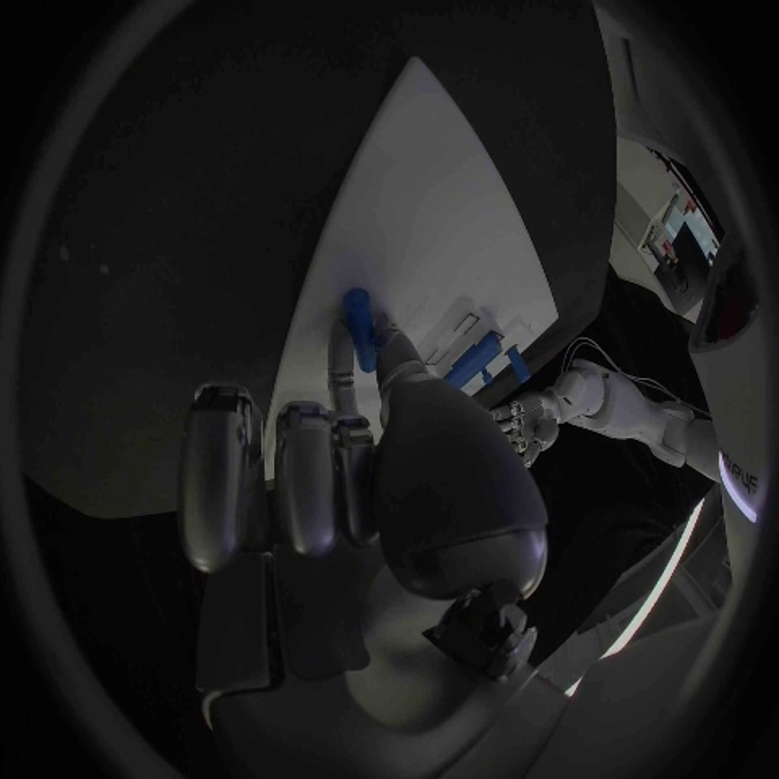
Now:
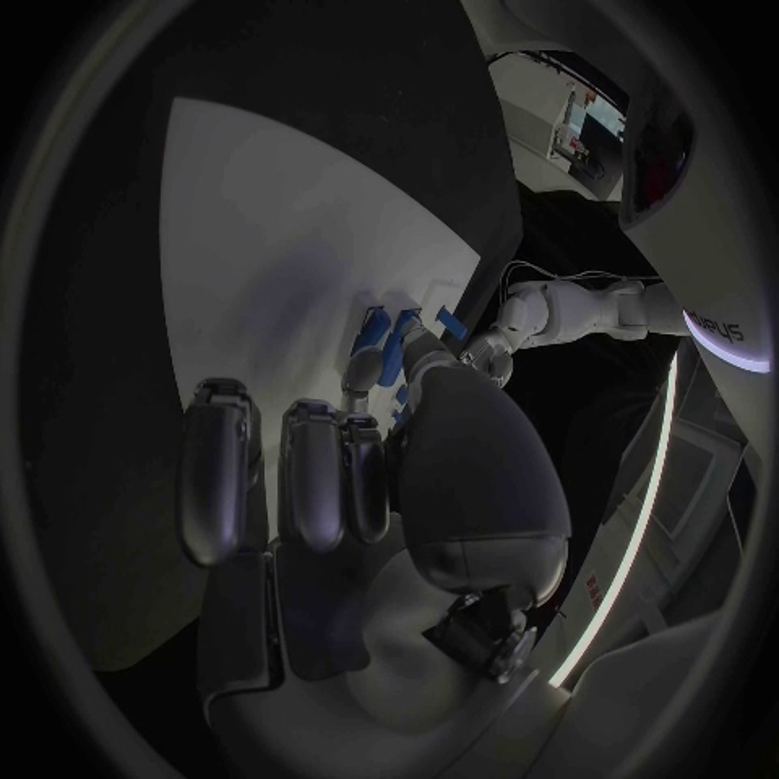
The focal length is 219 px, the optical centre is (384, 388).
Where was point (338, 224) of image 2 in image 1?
[473, 230]
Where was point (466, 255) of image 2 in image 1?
[548, 309]
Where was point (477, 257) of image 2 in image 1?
[556, 315]
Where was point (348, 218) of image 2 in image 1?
[481, 229]
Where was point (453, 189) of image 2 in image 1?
[560, 245]
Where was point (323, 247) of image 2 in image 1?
[456, 242]
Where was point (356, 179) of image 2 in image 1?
[499, 201]
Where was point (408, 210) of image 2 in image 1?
[523, 246]
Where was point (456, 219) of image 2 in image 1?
[553, 273]
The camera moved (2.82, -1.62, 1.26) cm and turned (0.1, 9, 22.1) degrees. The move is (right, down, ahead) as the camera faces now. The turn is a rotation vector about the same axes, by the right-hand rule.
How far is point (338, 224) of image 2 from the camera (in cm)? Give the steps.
In image 1: (473, 230)
Lens distortion: too large to triangulate
Depth by eye ≈ 10.4 cm
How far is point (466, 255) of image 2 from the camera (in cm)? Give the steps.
In image 1: (548, 309)
Lens distortion: too large to triangulate
Depth by eye ≈ 27.7 cm
